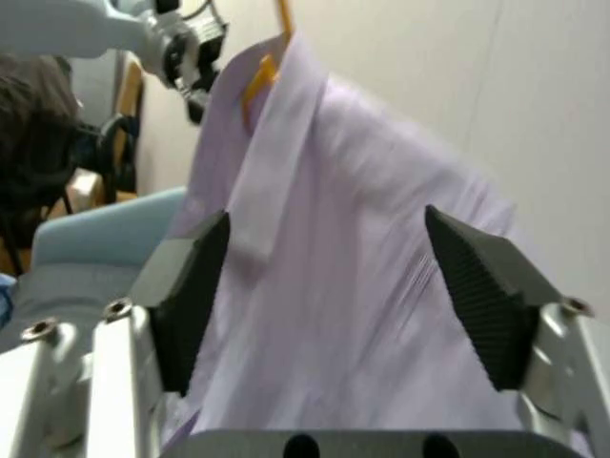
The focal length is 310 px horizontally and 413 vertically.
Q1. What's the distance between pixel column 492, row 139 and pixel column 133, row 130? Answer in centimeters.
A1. 284.6 centimeters

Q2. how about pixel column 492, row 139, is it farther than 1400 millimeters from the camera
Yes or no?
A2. No

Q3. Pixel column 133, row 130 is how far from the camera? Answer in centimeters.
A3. 268.8 centimeters

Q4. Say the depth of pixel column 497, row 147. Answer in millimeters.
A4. 572 millimeters

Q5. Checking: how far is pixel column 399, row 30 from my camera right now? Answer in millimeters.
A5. 753 millimeters

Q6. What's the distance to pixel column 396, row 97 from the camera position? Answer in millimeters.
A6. 748 millimeters

